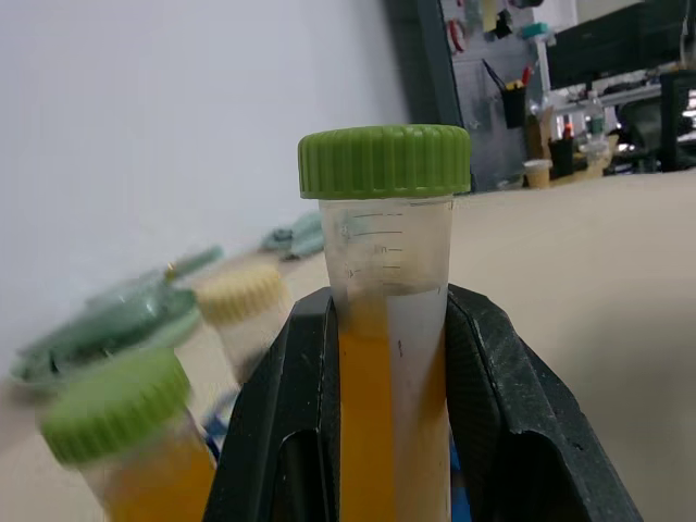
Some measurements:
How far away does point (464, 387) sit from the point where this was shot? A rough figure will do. Around 7 cm.
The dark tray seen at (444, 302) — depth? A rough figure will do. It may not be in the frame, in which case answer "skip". skip
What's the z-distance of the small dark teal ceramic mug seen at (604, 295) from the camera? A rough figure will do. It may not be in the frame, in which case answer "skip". skip
